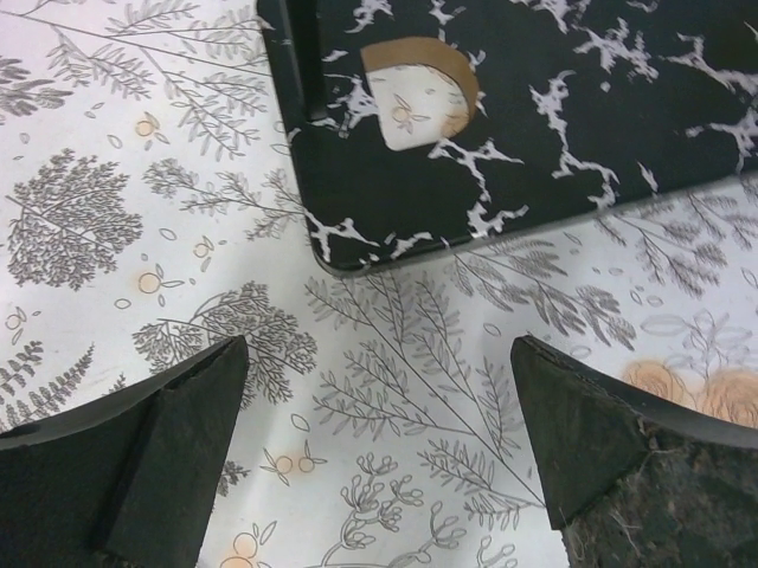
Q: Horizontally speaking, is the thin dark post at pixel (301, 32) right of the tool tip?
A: no
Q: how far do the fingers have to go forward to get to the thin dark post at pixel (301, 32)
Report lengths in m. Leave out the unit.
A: 0.07
